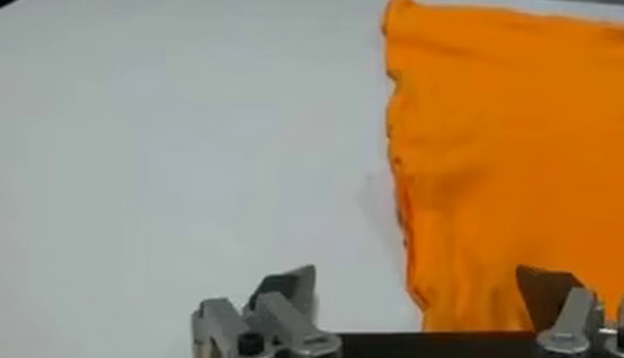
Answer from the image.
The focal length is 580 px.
I want to know how far the surface at (97, 316) is from the surface at (575, 182). Use mm.
242mm
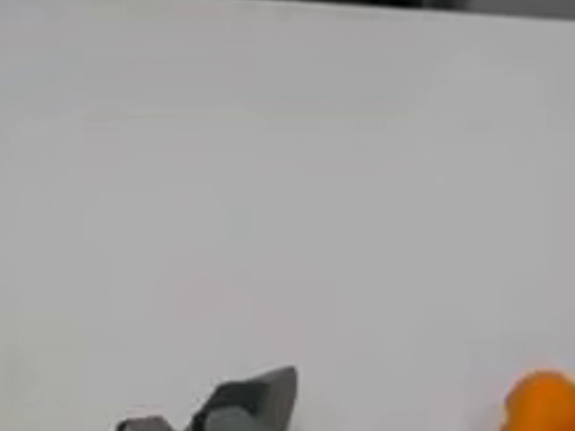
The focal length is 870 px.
I want to know how far the surface at (429, 387) is from the surface at (355, 130). Use mm.
140mm
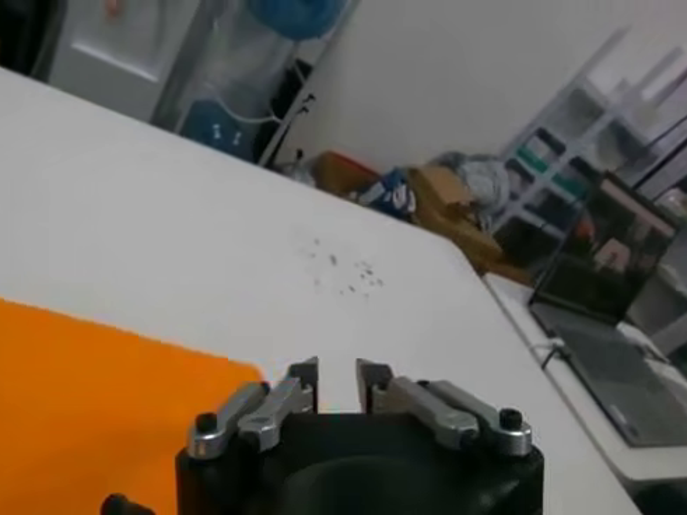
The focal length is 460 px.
I want to know how far the surface at (135, 109) is from the surface at (510, 365). Use mm.
1331mm
